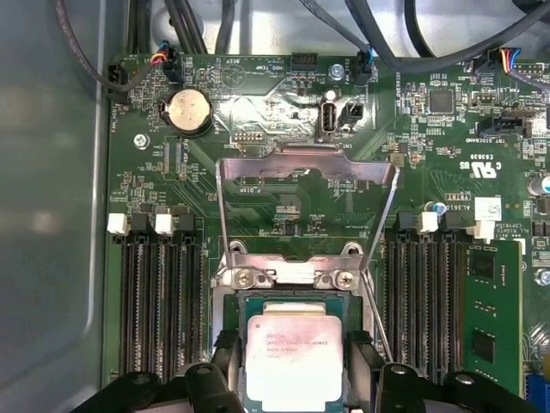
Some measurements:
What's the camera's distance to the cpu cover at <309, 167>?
I'd say 16 centimeters.
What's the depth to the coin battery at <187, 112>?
The depth is 16 centimeters.
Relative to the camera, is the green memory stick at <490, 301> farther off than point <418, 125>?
No
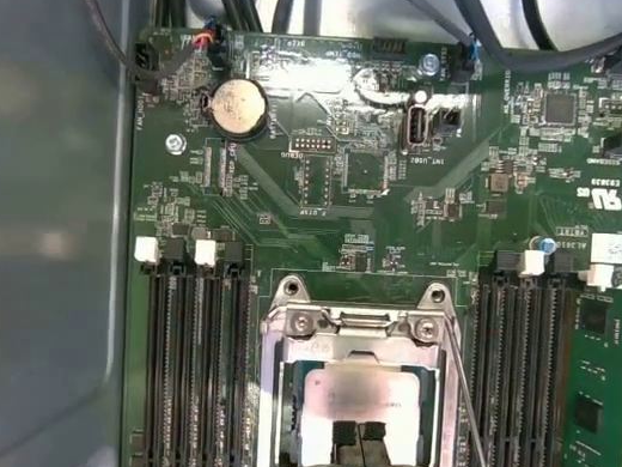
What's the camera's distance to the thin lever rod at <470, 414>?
I'd say 18 centimeters.
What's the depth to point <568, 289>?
The depth is 17 centimeters.
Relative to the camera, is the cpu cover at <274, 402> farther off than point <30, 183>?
Yes
